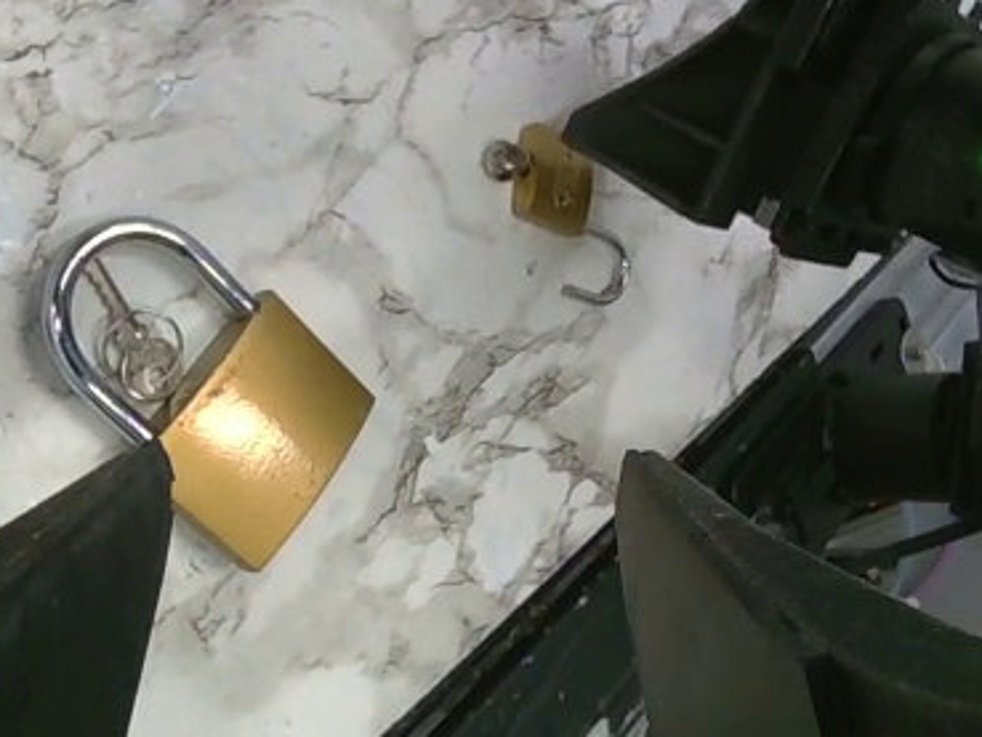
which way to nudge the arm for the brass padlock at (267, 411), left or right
left
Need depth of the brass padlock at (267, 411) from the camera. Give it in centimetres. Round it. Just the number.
30
